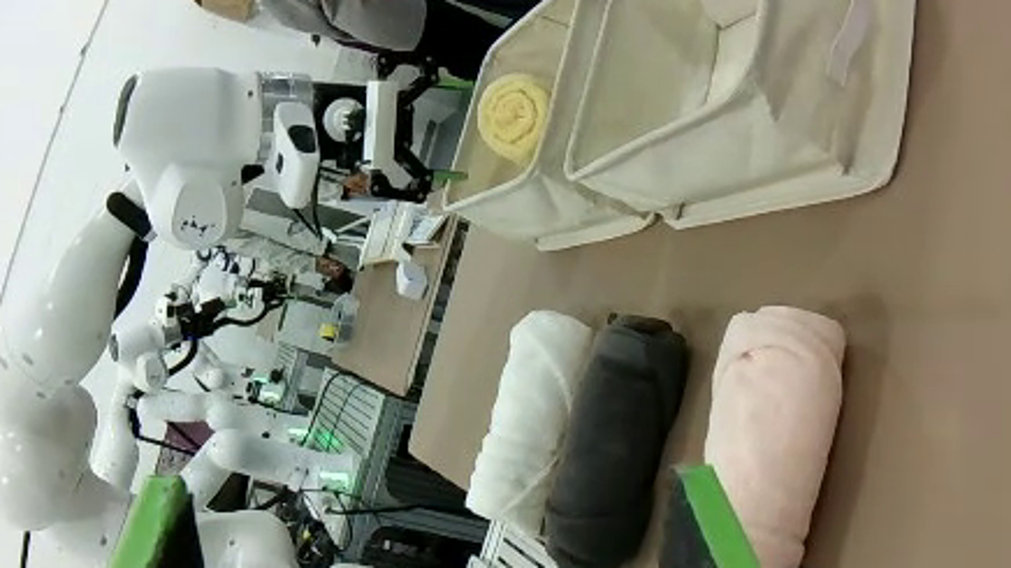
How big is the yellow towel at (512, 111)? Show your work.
Actual size ≈ 8.1 cm
Edge pixels: (496, 152), (527, 74)
Apparent size = √((527 − 496)² + (152 − 74)²) = 84 px
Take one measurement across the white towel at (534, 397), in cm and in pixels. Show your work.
Actual size ≈ 20.3 cm
Edge pixels: (501, 519), (558, 313)
Apparent size = √((558 − 501)² + (519 − 313)²) = 214 px
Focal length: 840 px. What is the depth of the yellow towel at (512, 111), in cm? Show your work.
Depth = focal length × actual size ÷ apparent size = 840 × 8.1 ÷ 84 = 81.0 cm
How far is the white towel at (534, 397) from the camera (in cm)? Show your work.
Depth = focal length × actual size ÷ apparent size = 840 × 20.3 ÷ 214 = 79.7 cm
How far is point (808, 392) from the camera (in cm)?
45.7
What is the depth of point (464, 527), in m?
2.06
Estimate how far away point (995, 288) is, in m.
0.39
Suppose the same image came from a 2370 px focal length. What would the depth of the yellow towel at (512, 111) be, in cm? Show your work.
Depth = focal length × actual size ÷ apparent size = 2370 × 8.1 ÷ 84 = 228.5 cm
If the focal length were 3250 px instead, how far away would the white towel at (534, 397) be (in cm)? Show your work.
Depth = focal length × actual size ÷ apparent size = 3250 × 20.3 ÷ 214 = 308.3 cm
